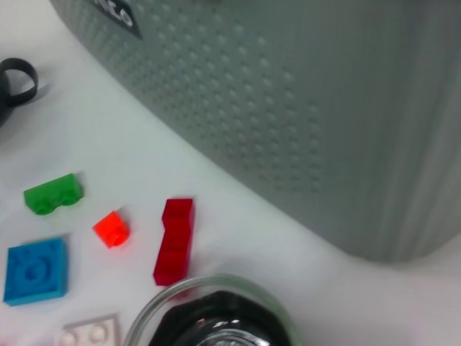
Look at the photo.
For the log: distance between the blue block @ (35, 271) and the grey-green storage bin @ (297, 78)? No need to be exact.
19 cm
